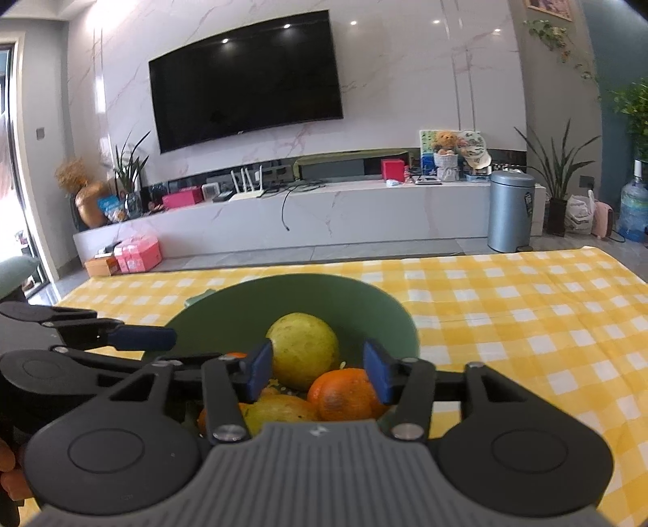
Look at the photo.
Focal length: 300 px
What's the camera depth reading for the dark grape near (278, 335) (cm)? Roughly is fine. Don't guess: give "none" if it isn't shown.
none
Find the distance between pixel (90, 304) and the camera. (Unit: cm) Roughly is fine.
46cm
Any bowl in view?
yep
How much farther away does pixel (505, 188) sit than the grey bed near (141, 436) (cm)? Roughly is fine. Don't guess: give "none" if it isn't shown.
none
